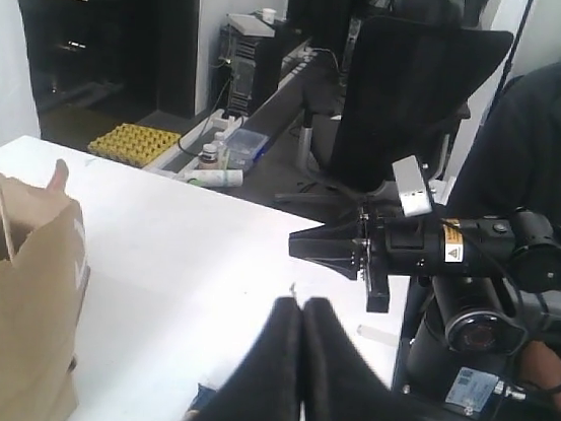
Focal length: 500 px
camera depth of the bag near [17, 313] (cm): 34.8
point [486, 353] distance from the bag near [17, 313] (cm): 39.7
point [486, 353] camera depth (cm): 47.3
nearest pick (point [290, 341], point [454, 343]): point [290, 341]
point [298, 263] minus point [185, 394] depth (cm): 21.0
